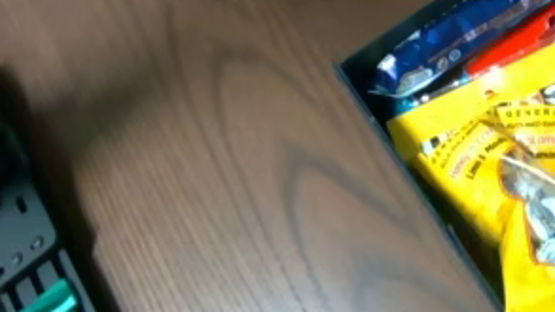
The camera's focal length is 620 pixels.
Q: Guess how far the point at column 201, row 4 is from the lens. Answer in a sentence.
A: It's roughly 20.5 inches from the lens.
Q: quick q: the point at column 512, row 190 farther from cam than the point at column 326, row 261?
A: Nope.
Q: For the log: distance between the point at column 326, row 261 and the point at column 156, row 16? Tell me briefly.
A: Just about 10.2 inches.
Q: what is distance of the point at column 50, row 254 to the camera
Tell me briefly.
A: Roughly 18.3 inches from the viewpoint.
Q: What is the true 3D distance from the point at column 50, row 254 to the point at column 207, row 140? Tell me briefly.
A: Best guess: 5.4 inches.
Q: Estimate the camera's range to the point at column 125, row 131. Answer in a sentence.
A: The camera is 19.9 inches from the point at column 125, row 131.
Q: What depth does the camera see the point at column 156, row 16 at? Answer in a sentence.
A: The point at column 156, row 16 sits about 21.1 inches away.
Q: Estimate the camera's range to the point at column 207, row 140. Answer in a sentence.
A: It's roughly 18.7 inches from the lens.
